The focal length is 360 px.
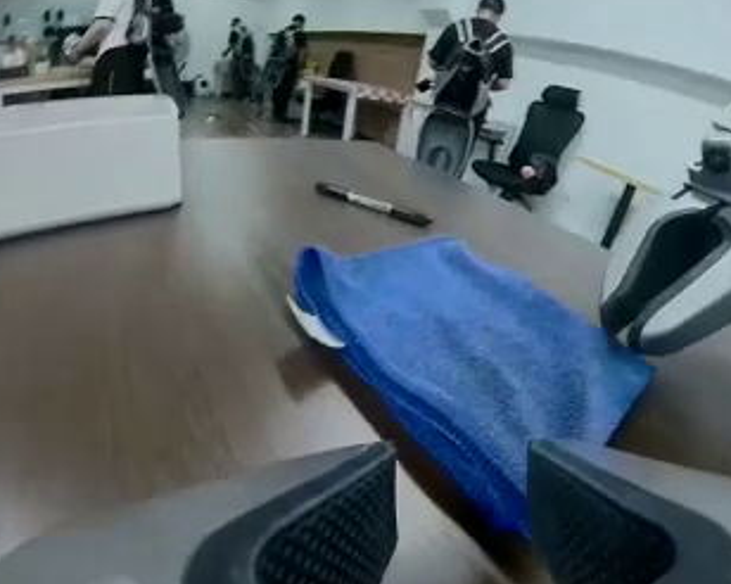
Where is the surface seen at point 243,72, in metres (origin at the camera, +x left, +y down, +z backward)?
(1.992, -3.242, -4.989)

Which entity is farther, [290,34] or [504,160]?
[290,34]

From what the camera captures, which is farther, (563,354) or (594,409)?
(563,354)

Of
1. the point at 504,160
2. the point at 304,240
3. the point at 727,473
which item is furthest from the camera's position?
the point at 504,160

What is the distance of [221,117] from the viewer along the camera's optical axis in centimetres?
456.3

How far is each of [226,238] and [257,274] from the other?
2.48 inches

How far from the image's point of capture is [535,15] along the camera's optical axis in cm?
206.8

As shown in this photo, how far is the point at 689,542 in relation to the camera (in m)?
0.038

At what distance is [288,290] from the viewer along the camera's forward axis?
24.5 centimetres

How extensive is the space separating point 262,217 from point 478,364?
25.5 cm

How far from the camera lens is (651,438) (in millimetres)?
144

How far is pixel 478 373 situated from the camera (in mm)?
164

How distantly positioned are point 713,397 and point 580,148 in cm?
257.8

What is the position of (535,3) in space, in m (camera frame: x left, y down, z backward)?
(-1.162, -2.223, -2.032)

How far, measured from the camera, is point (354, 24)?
3.710 meters

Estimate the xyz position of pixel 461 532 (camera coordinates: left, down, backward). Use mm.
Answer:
(-31, 90, -116)

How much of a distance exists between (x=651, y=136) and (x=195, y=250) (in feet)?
8.361

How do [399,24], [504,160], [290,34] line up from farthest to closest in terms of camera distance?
[290,34] > [399,24] > [504,160]

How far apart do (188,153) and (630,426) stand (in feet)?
1.983

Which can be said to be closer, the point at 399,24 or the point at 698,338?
the point at 698,338

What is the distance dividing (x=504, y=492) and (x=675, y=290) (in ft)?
0.419

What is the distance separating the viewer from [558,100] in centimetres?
211.9

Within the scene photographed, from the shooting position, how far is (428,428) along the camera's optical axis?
0.475 feet
